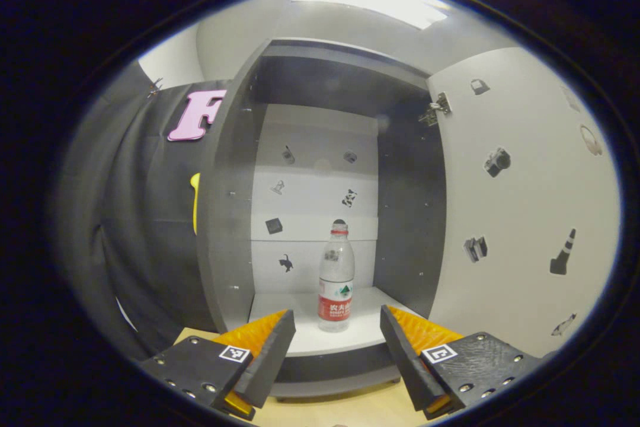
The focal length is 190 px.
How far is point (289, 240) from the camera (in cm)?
15.6
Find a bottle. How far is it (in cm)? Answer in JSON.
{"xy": [336, 263], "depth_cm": 9.5}
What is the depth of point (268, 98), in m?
0.129
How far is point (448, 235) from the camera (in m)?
0.100
